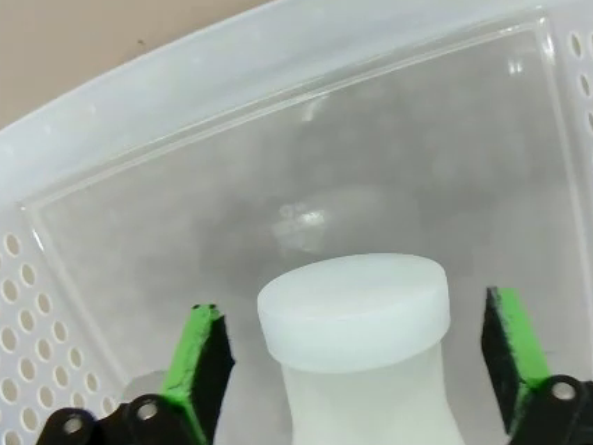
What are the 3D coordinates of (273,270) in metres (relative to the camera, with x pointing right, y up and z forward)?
(-0.008, -0.016, 0.170)

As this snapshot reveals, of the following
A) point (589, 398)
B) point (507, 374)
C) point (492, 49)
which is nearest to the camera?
point (589, 398)

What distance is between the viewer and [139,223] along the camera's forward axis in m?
0.167

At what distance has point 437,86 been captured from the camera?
14.4 cm

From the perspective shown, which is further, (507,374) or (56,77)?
(56,77)

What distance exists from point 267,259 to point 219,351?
1.68 inches

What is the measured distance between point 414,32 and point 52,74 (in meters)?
0.116

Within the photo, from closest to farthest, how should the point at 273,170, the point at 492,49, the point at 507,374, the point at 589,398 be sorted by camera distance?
the point at 589,398 → the point at 507,374 → the point at 492,49 → the point at 273,170

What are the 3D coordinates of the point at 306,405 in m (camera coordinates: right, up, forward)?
(0.002, -0.049, 0.129)

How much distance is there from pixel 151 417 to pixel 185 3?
114 millimetres

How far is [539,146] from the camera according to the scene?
14.8 centimetres

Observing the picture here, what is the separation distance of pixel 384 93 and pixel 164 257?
0.300ft

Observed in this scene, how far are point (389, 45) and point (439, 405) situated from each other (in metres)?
0.104

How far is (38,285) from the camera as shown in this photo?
16.7cm

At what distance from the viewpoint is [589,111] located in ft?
0.429

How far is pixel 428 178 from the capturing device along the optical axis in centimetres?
15.5

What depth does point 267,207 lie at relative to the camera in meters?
0.163

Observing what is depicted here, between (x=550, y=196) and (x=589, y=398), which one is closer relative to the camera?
(x=589, y=398)

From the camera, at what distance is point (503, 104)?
144 millimetres

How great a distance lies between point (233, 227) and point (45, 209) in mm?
70

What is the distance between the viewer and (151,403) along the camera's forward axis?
9.8 centimetres

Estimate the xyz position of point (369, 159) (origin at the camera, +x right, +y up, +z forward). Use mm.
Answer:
(22, 20, 155)

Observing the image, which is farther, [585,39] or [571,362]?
[571,362]
